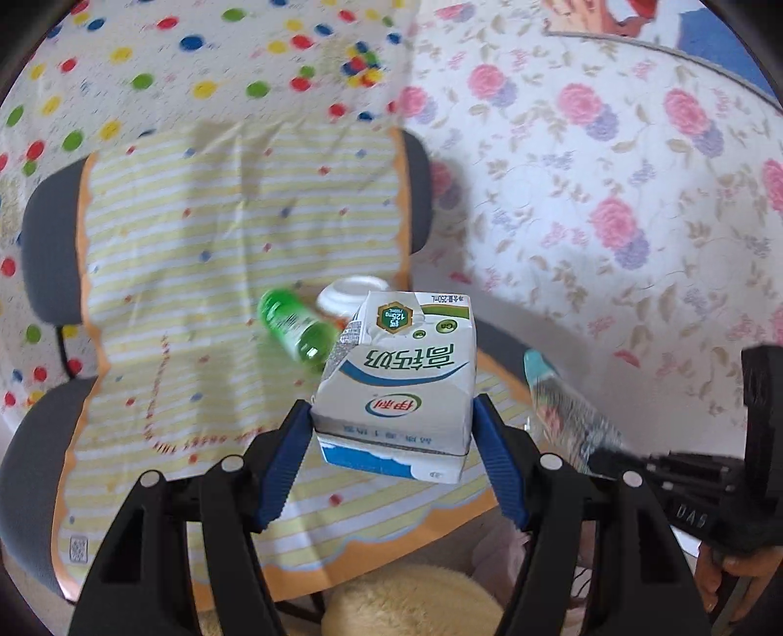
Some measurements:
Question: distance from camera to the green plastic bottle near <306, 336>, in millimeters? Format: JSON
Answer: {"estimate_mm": 347}

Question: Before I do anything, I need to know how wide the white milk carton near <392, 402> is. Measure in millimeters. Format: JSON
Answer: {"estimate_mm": 67}

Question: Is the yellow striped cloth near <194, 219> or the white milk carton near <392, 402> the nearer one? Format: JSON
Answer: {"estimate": "white milk carton"}

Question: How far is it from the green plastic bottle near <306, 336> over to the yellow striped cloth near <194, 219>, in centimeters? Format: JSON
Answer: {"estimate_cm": 24.2}

